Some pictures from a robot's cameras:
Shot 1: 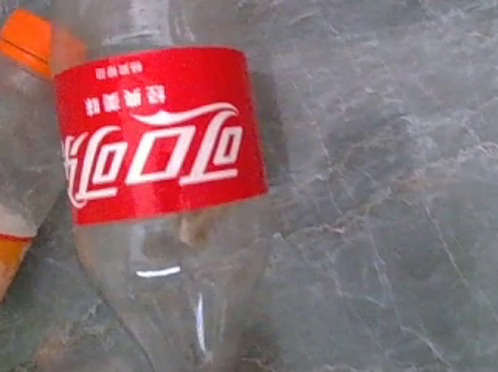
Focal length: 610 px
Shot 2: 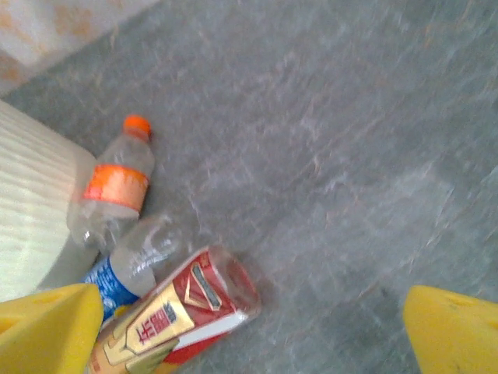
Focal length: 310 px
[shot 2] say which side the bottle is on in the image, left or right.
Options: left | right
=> left
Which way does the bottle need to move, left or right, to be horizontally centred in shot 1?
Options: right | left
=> right
